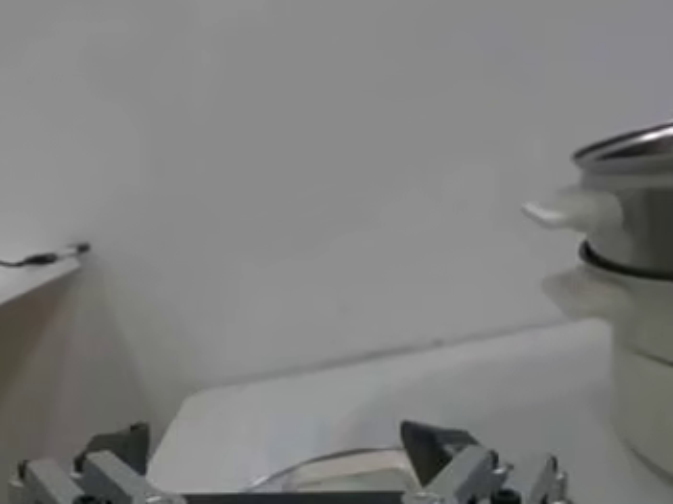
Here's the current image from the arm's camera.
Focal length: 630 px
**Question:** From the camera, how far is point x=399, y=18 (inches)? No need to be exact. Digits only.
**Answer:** 29

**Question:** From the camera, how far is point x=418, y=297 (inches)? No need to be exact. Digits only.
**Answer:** 31

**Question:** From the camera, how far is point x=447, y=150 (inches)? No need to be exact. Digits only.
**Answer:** 30

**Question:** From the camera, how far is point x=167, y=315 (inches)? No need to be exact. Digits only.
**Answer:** 31

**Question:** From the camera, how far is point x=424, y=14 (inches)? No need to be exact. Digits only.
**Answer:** 29

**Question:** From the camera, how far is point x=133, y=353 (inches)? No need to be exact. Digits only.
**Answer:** 31

